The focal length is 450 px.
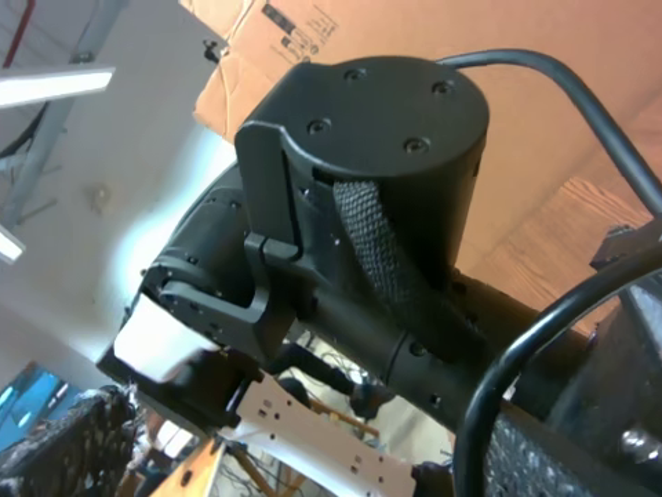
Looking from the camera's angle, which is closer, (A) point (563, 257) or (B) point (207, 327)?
(B) point (207, 327)

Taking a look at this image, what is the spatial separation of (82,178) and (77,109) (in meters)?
0.58

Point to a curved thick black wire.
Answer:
[531,344]

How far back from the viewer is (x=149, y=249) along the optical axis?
3.94m

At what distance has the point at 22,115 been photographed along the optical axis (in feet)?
11.18

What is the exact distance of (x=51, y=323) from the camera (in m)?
4.15

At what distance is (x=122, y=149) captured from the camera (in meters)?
3.67

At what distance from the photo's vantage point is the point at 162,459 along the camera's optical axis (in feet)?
6.10

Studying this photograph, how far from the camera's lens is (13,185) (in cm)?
371.0

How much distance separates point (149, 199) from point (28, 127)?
1.10 meters

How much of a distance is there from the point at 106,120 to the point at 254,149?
159.36 inches

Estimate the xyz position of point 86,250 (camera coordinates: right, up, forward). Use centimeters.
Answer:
(-223.1, -1.9, 395.9)

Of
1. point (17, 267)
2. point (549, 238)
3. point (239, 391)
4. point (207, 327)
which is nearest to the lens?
point (207, 327)

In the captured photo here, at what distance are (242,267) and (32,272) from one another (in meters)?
4.69

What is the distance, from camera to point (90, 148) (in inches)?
144.42

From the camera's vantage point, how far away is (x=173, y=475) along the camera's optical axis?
1.90 metres

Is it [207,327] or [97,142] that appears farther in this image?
[97,142]

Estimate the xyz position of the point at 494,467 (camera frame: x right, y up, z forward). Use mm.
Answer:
(30, -41, 85)
